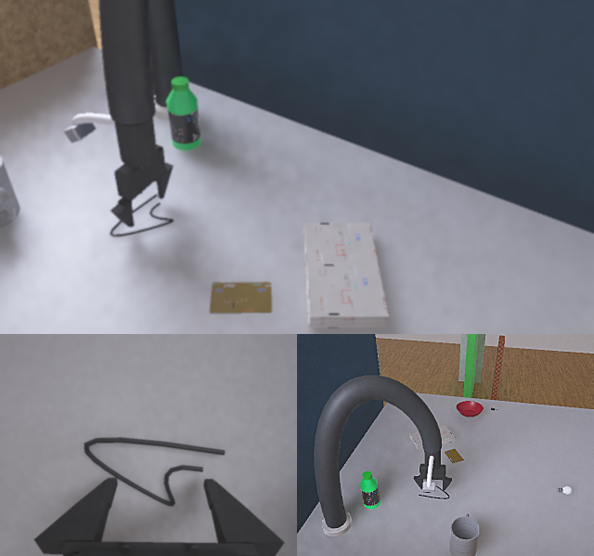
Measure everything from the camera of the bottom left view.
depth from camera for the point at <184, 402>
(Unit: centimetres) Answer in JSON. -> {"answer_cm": 12.4}
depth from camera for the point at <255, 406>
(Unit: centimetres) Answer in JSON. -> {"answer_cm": 12.1}
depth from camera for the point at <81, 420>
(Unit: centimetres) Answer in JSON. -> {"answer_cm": 13.8}
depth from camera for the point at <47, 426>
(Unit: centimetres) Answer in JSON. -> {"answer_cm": 14.3}
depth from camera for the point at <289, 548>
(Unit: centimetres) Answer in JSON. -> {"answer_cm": 20.7}
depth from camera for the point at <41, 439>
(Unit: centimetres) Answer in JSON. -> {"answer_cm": 15.0}
